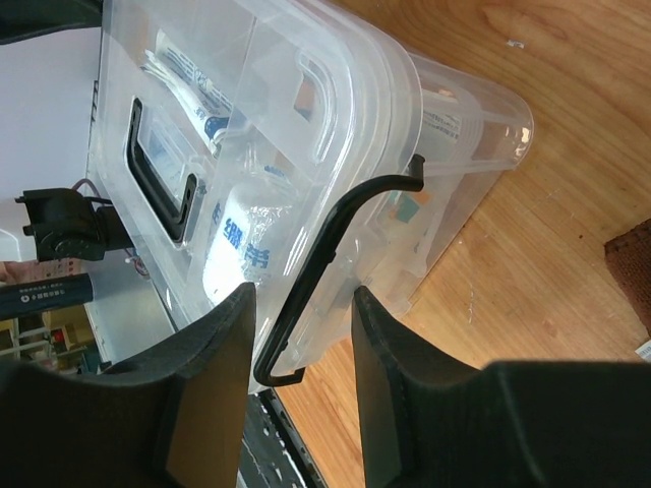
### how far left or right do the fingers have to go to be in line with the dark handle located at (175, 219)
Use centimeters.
6.5 to the left

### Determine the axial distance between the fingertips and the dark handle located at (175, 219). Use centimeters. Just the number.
5.1

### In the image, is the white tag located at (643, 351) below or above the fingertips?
below

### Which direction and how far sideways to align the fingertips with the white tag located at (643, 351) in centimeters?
14.5 to the right

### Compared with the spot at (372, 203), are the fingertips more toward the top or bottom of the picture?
bottom

